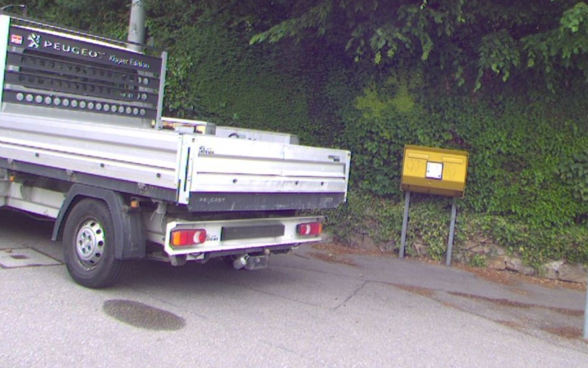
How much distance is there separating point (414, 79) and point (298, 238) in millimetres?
3402

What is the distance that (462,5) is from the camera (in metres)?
8.01

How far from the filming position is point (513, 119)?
28.2 feet

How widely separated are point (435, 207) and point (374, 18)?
264 centimetres

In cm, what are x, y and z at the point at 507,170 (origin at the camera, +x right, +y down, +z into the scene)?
(289, -17, 864)

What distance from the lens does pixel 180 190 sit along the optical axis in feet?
16.2

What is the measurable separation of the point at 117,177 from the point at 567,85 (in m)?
6.10

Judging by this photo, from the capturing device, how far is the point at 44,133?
605cm

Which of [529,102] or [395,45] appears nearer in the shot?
[395,45]

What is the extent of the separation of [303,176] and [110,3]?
6113mm

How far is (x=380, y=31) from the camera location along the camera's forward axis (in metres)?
7.71

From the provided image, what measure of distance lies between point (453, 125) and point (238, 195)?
4.36 metres

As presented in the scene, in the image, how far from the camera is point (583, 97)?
847 centimetres

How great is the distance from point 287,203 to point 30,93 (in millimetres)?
3097

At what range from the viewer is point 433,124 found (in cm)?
874

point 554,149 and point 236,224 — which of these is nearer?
point 236,224

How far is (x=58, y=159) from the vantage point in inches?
232

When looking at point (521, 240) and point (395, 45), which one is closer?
point (395, 45)

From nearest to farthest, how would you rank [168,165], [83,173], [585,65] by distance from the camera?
[168,165] → [83,173] → [585,65]

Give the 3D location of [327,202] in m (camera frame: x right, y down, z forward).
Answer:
(0.33, 0.17, 6.33)

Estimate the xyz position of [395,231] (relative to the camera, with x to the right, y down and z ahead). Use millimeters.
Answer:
(1437, 633, 9131)

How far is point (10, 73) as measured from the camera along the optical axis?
678 cm

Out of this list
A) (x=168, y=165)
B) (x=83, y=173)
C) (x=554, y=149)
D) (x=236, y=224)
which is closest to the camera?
(x=168, y=165)
